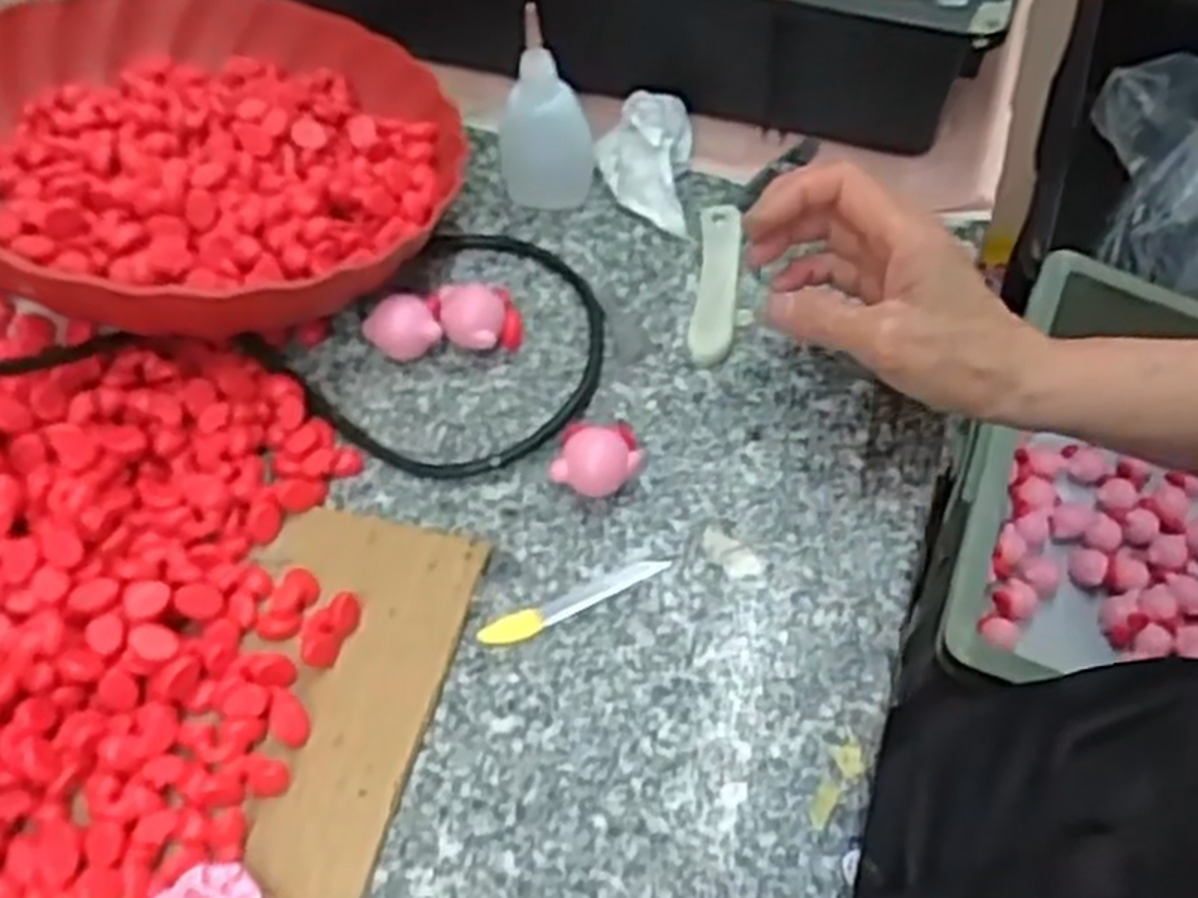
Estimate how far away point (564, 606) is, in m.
0.46
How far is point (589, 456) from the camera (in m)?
0.46
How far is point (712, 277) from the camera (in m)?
0.53
